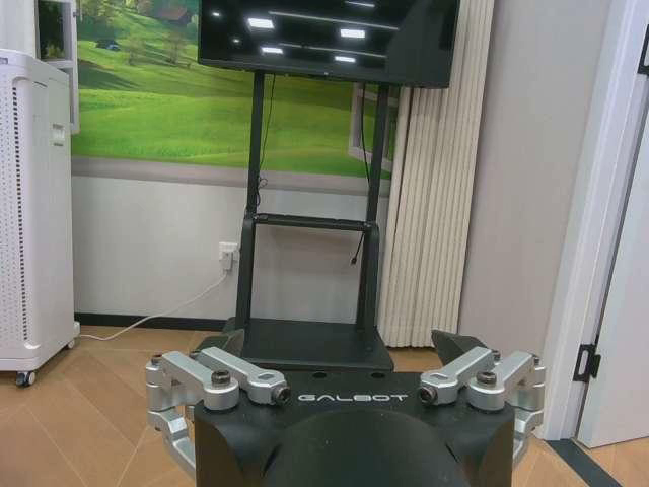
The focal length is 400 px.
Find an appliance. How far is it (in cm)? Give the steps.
Position in the image: (37, 214)
Opposite edges: (39, 61), (39, 368)
Size in pixels = 368 - 61 = 307 px
Physical size ≈ 100.7 cm
Distance = focal length × physical size / size in pixels = 400 × 100.7 / 307 = 131.2 cm
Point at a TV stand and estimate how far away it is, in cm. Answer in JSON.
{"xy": [309, 343], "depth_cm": 166.2}
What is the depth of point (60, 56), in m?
1.617
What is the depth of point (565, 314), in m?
1.209
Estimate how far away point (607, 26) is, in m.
1.109
